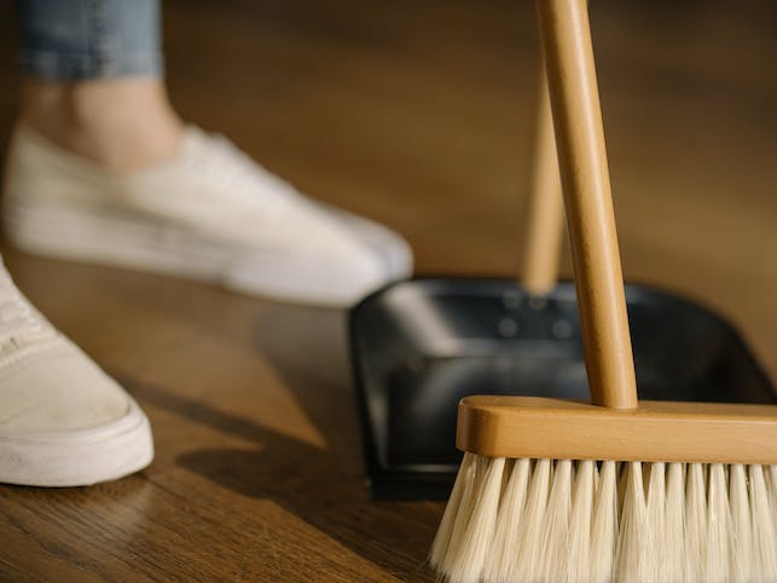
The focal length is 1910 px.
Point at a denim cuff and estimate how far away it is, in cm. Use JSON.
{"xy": [90, 65], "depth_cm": 154.0}
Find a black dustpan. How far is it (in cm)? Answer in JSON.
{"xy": [512, 358], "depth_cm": 150.4}
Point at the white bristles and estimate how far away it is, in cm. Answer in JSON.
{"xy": [662, 530], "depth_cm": 115.6}
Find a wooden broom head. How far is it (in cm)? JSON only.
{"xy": [666, 432], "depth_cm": 114.1}
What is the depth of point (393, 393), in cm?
142.3
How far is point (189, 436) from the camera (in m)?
1.317
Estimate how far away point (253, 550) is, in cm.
118.1
